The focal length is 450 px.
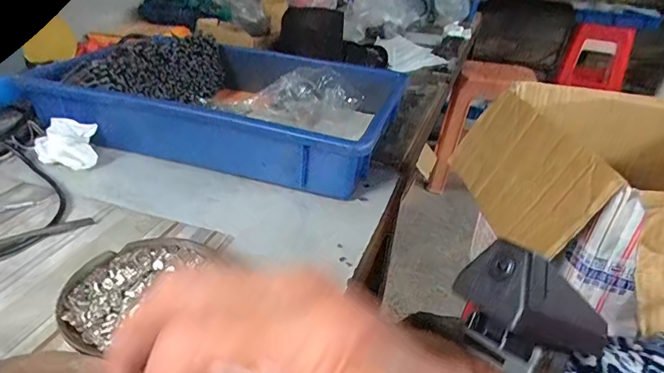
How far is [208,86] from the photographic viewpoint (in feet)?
2.273

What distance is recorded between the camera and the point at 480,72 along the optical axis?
175.0 cm

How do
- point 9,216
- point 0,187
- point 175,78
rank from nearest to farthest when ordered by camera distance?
point 9,216 < point 0,187 < point 175,78

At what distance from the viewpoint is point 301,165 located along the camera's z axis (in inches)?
18.21

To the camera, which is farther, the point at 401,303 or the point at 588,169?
the point at 401,303

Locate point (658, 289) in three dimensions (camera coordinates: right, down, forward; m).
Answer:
(0.237, 0.074, 0.323)

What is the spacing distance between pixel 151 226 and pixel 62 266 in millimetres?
79

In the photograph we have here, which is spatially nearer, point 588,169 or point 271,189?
point 588,169

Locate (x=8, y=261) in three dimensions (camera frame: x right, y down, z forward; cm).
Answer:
(-25.8, 6.0, 35.6)

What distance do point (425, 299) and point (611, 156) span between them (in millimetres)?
857

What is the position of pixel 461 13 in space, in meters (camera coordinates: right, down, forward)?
(0.425, -0.569, 1.469)

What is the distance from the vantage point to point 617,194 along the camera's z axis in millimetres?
333

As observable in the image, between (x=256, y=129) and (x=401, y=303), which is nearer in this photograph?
(x=256, y=129)

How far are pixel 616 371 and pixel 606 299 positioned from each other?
0.159m

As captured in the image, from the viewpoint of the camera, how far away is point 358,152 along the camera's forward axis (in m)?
0.430

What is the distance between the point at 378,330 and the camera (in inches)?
5.96

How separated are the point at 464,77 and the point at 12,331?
1728 mm

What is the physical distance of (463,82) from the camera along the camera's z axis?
5.827ft

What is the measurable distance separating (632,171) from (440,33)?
2.664 feet

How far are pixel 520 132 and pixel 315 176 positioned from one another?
215 mm

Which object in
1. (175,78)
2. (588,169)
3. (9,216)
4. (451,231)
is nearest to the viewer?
(588,169)

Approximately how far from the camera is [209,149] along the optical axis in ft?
1.599

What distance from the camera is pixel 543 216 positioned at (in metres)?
0.384
